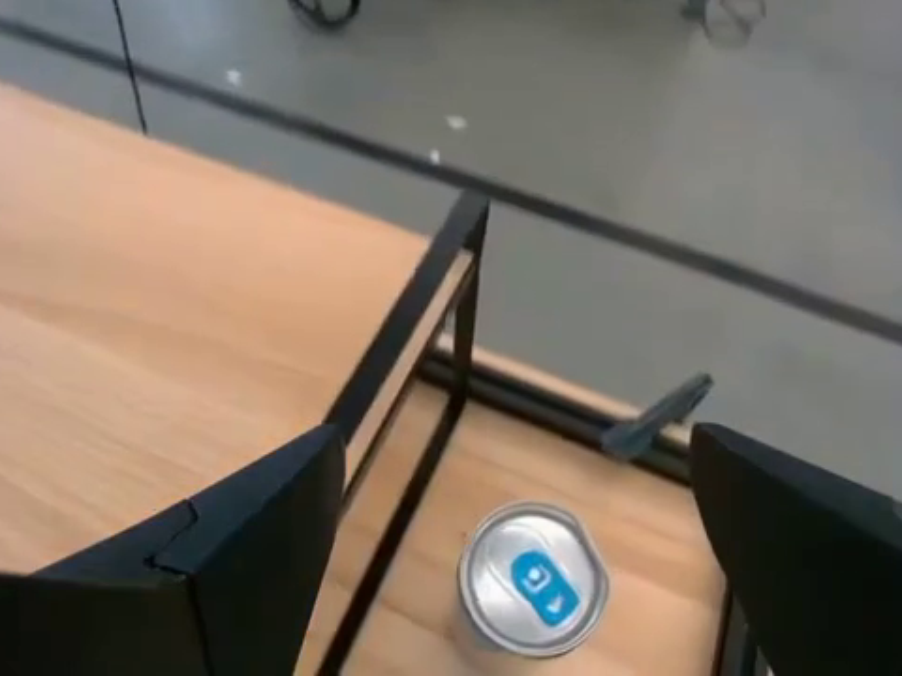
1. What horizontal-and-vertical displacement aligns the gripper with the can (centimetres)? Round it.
You'd go 1cm right and 9cm down.
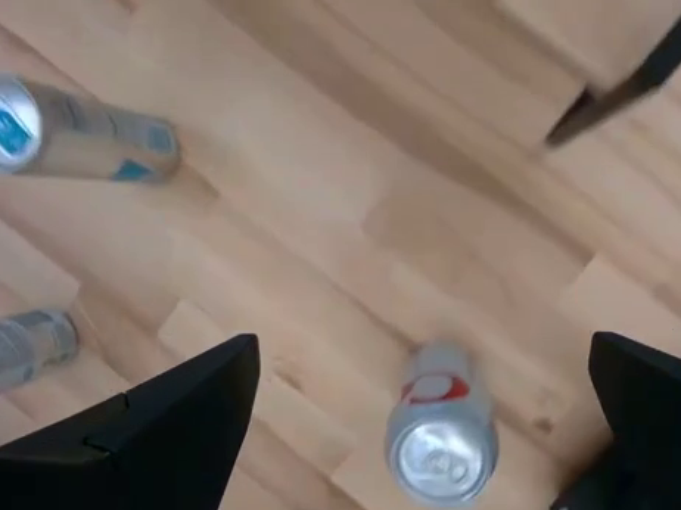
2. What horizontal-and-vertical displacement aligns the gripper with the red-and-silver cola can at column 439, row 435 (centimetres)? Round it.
You'd go 2cm right and 12cm down.
